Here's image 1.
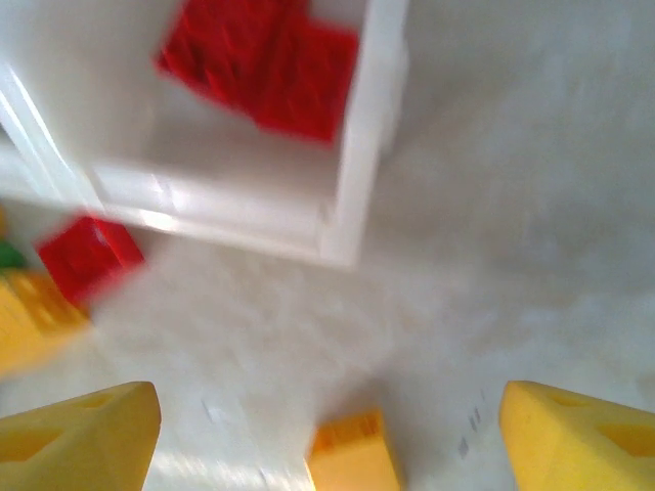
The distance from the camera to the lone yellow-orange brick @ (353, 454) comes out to 15.1 centimetres.
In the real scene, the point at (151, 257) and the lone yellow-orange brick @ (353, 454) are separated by 12.9 centimetres, point to point.
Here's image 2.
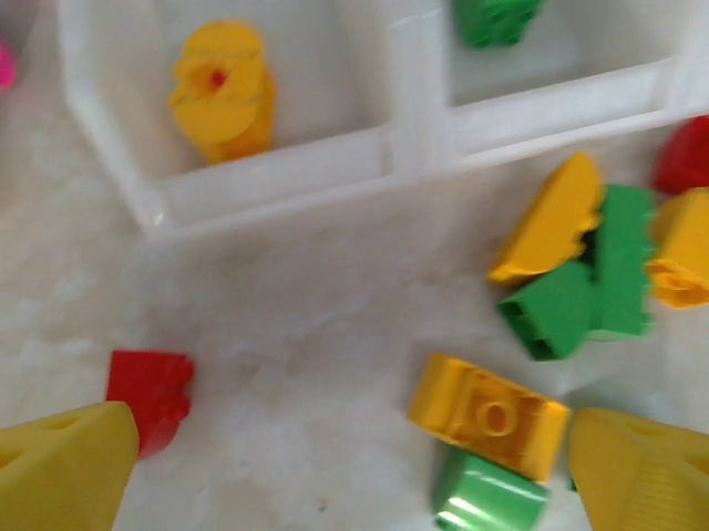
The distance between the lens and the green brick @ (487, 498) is 16.0 centimetres.
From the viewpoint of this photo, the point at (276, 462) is 19.2 centimetres away.
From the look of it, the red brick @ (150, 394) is 17.2 centimetres from the camera.
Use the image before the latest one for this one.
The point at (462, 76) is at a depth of 18.3 centimetres.
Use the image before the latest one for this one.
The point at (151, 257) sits 19.6 centimetres from the camera.
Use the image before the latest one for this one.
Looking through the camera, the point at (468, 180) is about 18.2 centimetres away.
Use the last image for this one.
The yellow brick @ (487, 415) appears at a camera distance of 17.5 centimetres.
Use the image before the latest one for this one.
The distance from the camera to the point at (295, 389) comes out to 18.6 centimetres.
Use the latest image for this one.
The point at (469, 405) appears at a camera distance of 17.6 centimetres.
